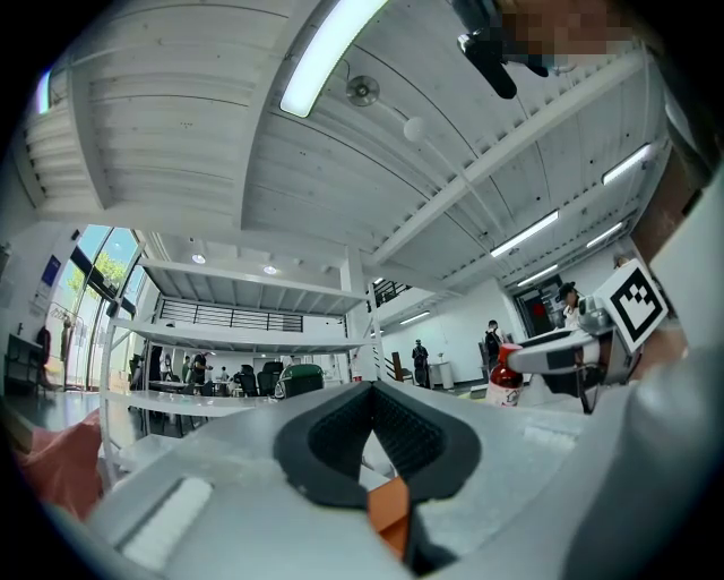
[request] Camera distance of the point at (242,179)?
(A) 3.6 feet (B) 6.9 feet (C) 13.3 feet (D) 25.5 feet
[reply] A
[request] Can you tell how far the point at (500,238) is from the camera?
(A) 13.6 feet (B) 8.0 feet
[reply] B
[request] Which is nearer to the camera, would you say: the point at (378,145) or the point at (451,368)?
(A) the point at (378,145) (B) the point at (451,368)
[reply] A
